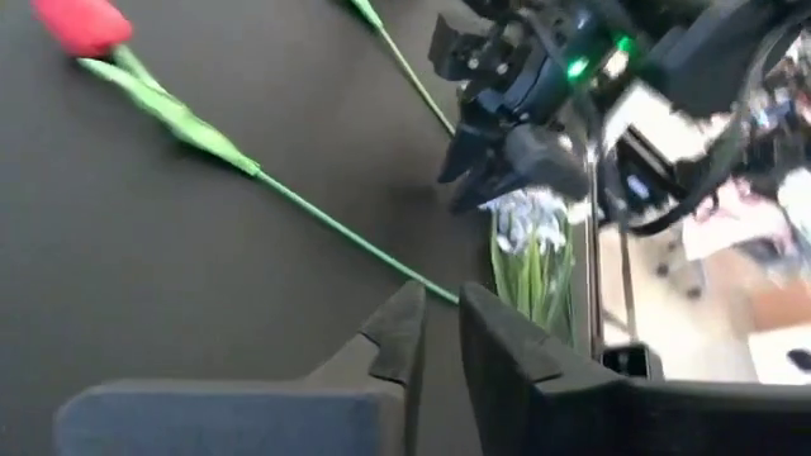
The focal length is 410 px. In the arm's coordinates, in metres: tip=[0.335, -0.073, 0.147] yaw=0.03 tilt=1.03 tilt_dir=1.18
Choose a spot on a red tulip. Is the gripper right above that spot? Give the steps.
Red tulip: pixel (89, 25)
Spot straight below the gripper: (266, 393)
Offset right in the image ≈ -0.137 m
Offset up in the image ≈ 0.169 m
Image right, in the arm's axes = (cos(yaw), sin(yaw)) = (cos(0.03), sin(0.03)) = (1.000, 0.030)
Image up, in the arm's axes = (-sin(yaw), cos(yaw)) = (-0.030, 1.000)
Move = offset right × image right + offset up × image up = -0.137 × (1.000, 0.030) + 0.169 × (-0.030, 1.000) = (-0.142, 0.165) m
New position = tip + move = (0.335, -0.073) + (-0.142, 0.165) = (0.193, 0.092) m
Distance to move = √((-0.142)² + 0.165²) = 0.218 m
Lined up (within 0.02 m)? 0.218 ≥ 0.02, so no
